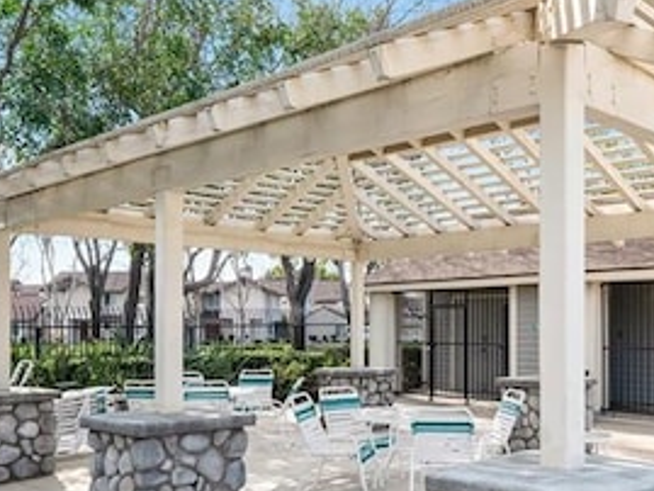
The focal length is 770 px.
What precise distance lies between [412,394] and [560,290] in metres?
14.0

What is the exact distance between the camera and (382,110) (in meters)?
4.33

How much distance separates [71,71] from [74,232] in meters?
4.94

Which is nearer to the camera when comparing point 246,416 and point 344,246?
point 246,416

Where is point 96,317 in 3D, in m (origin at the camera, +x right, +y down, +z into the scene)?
(-4.89, 1.64, 17.94)

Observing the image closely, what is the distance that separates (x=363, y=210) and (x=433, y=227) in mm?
937

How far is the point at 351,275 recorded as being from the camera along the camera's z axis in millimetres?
11337

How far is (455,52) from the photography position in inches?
140

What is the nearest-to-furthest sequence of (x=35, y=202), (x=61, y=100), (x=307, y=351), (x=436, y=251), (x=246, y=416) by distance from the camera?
(x=246, y=416), (x=35, y=202), (x=436, y=251), (x=61, y=100), (x=307, y=351)

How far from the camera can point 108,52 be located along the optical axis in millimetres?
13454

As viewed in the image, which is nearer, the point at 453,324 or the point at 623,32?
the point at 623,32

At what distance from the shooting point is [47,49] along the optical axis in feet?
41.2

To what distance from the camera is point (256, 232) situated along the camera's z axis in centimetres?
966

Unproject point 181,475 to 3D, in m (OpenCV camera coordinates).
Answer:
(-0.97, 1.58, 5.37)

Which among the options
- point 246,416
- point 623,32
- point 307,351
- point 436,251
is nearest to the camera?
point 623,32

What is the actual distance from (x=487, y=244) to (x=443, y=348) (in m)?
8.44

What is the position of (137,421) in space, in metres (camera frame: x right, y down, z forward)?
(-1.22, 1.19, 5.33)

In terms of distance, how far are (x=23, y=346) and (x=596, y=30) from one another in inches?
450

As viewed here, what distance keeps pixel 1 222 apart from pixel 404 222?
443cm

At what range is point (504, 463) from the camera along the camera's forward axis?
11.0ft

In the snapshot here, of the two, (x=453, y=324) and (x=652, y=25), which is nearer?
(x=652, y=25)

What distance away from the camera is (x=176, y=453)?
539 cm

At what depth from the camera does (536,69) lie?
3.48 metres
